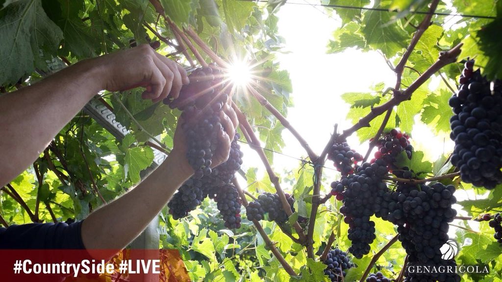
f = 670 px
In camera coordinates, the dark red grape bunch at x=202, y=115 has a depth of 4 feet.
